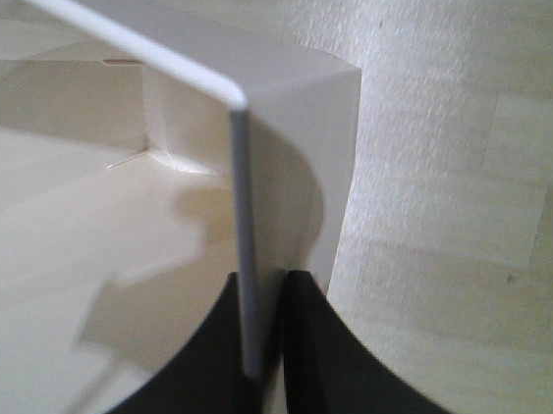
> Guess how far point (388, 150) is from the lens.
approx. 76.1 centimeters
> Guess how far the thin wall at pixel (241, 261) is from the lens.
approx. 9.3 centimeters
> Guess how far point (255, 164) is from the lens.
approx. 8.0 centimeters
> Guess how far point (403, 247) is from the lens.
approx. 77.6 centimeters
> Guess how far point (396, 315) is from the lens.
approx. 78.9 centimeters
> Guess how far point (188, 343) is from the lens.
approx. 8.4 centimeters
